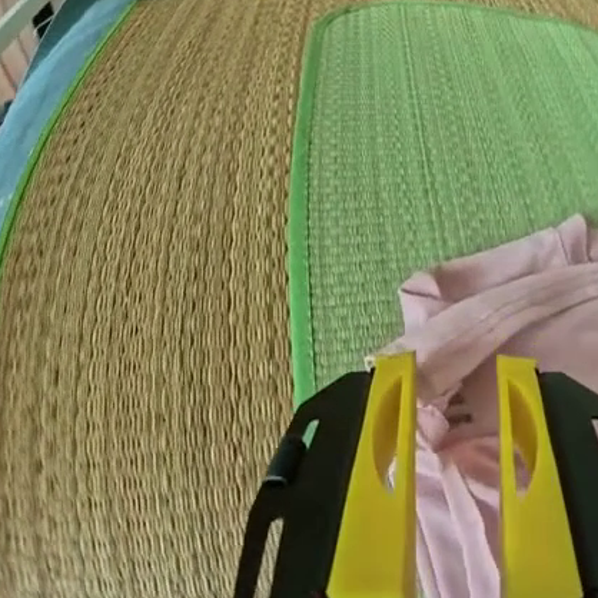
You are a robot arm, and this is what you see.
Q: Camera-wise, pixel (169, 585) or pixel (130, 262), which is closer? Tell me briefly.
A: Pixel (169, 585) is the nearer one.
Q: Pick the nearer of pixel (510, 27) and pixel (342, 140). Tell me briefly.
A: Looks like pixel (342, 140).
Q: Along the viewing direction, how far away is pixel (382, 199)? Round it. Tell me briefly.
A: Approximately 12 in.
